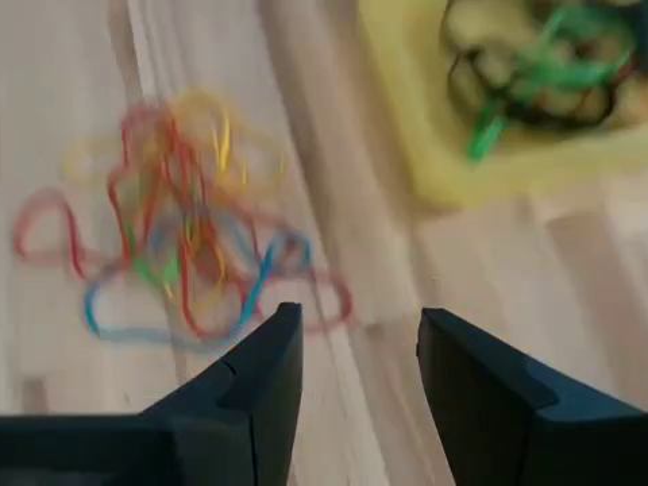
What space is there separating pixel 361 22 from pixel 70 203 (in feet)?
0.742

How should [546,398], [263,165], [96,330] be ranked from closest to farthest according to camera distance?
[546,398] < [96,330] < [263,165]

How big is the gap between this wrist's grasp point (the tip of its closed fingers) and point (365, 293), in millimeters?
136

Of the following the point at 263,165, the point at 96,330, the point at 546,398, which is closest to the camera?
the point at 546,398

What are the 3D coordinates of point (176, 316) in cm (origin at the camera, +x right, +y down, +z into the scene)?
(-8.1, 4.0, 24.0)

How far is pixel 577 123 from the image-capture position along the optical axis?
270mm

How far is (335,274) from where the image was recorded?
247 mm

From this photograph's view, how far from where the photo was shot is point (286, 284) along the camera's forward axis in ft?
0.806

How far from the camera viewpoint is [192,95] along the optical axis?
28.6cm

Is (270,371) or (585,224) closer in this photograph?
(270,371)

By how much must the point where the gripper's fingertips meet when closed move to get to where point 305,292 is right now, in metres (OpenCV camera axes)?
(-0.021, 0.009, 0.135)

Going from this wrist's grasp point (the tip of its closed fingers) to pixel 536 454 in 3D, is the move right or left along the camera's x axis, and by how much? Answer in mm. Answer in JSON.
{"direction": "right", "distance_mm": 17}

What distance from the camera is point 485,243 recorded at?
0.253m

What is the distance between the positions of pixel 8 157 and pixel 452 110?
283 mm

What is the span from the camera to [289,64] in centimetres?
29.5

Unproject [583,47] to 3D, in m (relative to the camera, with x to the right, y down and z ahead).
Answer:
(0.171, -0.128, 0.285)

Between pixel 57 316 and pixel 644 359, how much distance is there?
0.320 metres

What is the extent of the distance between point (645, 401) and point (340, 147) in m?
0.217

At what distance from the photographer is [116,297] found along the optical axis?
24.3 cm

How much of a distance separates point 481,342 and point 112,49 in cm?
31.8

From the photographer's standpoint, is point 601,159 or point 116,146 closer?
point 601,159

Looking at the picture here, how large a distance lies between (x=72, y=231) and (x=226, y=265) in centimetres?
9.5

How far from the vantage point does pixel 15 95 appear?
0.943 ft

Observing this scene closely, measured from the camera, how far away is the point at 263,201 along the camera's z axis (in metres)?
0.262

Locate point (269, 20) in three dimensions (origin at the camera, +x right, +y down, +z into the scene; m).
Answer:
(-0.038, -0.156, 0.306)

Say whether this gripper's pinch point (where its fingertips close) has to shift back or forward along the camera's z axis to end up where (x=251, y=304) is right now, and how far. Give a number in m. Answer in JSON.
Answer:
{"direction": "forward", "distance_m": 0.132}
